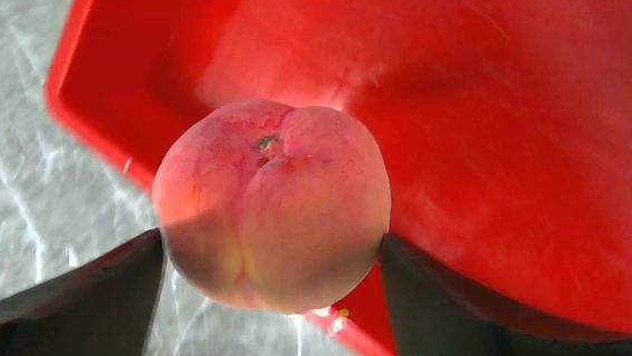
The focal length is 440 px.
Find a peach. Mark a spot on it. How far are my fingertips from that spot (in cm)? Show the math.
Where the fingertips would meet: pixel (269, 242), depth ≈ 14.9 cm
Peach: pixel (271, 207), depth ≈ 12.4 cm
Forward = object depth − fingertip depth = 12.4 − 14.9 = -2.5 cm
Right of the fingertips ≈ 0.2 cm
Down from the fingertips ≈ -1.3 cm
Distance = √(forward² + right² + down²) = √((-2.5)² + 0.2² + (-1.3)²) = 2.8 cm
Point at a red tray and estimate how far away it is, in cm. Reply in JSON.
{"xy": [477, 90], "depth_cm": 24.9}
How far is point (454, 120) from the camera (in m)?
0.256
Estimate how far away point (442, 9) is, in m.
0.246
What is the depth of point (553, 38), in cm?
23.1
